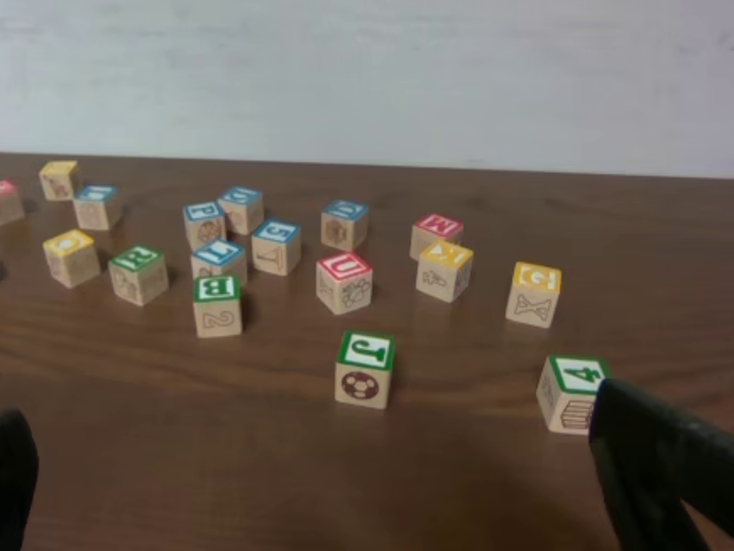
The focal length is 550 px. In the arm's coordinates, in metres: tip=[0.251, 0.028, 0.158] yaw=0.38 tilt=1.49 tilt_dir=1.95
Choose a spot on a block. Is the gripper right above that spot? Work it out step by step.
Block: pixel (366, 354)
Going straight down, the gripper lands: below the image
Gap right in the image ≈ 0.039 m
Gap up in the image ≈ 0.178 m
Image right, in the arm's axes = (cos(yaw), sin(yaw)) = (cos(0.38), sin(0.38)) = (0.929, 0.371)
Image up, in the arm's axes = (-sin(yaw), cos(yaw)) = (-0.371, 0.929)
Move = gap right × image right + gap up × image up = 0.039 × (0.929, 0.371) + 0.178 × (-0.371, 0.929) = (-0.030, 0.180) m
New position = tip + move = (0.251, 0.028) + (-0.030, 0.180) = (0.221, 0.208) m
Length of the move = √((-0.030)² + 0.180²) = 0.182 m
Lined up (within 0.02 m)? 0.182 ≥ 0.02, so no
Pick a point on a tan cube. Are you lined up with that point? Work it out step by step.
Tan cube: pixel (70, 247)
Going straight down, the gripper lands: below the image
Gap right in the image ≈ -0.173 m
Gap up in the image ≈ 0.295 m
Image right, in the arm's axes = (cos(yaw), sin(yaw)) = (cos(0.38), sin(0.38)) = (0.929, 0.371)
Image up, in the arm's axes = (-sin(yaw), cos(yaw)) = (-0.371, 0.929)
Move = gap right × image right + gap up × image up = -0.173 × (0.929, 0.371) + 0.295 × (-0.371, 0.929) = (-0.270, 0.210) m
New position = tip + move = (0.251, 0.028) + (-0.270, 0.210) = (-0.019, 0.238) m
Length of the move = √((-0.270)² + 0.210²) = 0.342 m
Lined up (within 0.02 m)? 0.342 ≥ 0.02, so no
